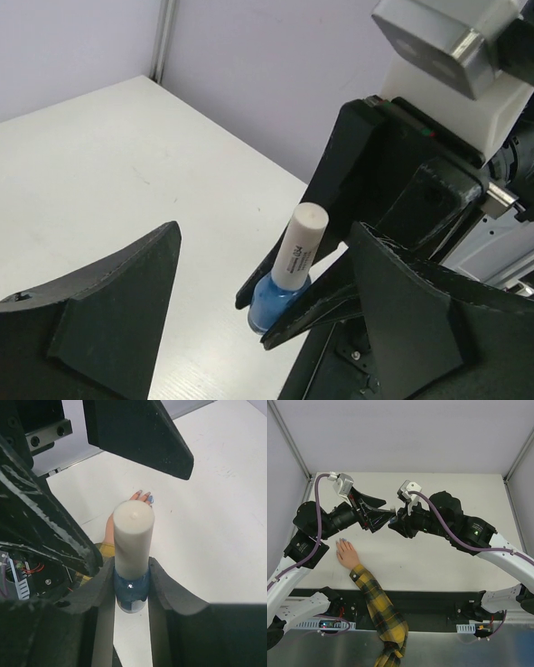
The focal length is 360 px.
How far left or right of the fingertips is the bottle at <280, 293>? Reply in plain English.
Maybe 0.8 cm right.
Do I correct left or right to get aligned with the cap at <301, 241>? Reply in plain English.
Right.
